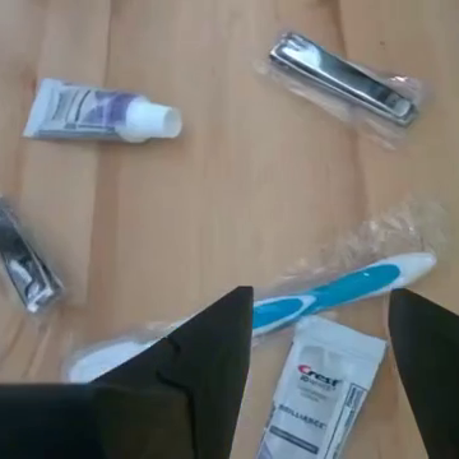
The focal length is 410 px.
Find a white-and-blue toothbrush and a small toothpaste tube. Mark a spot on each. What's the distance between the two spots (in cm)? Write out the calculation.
White-and-blue toothbrush: at (399, 269), depth ~ 17.0 cm
Small toothpaste tube: at (334, 357), depth ~ 16.8 cm
Gap in the image plane ~ 4.5 cm
Depth gap = 17.0 - 16.8 = 0.2 cm
Distance = sqrt(gap in the image plane**2 + depth gap**2) = sqrt(4.5**2 + 0.2**2) = 4.5 cm
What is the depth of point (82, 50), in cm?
24.6
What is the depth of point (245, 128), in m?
0.209
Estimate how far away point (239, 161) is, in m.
0.204
